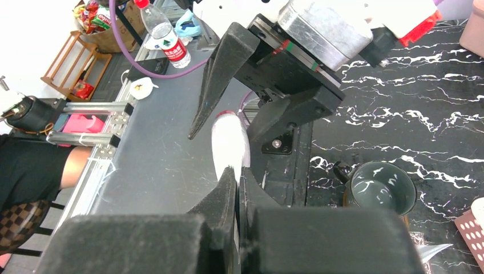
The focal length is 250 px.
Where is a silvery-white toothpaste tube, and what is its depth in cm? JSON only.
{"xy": [230, 148], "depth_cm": 17.0}
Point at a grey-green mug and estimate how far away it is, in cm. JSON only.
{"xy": [378, 182], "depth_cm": 44.1}
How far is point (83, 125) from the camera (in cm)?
76.3
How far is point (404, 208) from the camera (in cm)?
35.9
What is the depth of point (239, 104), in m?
0.655
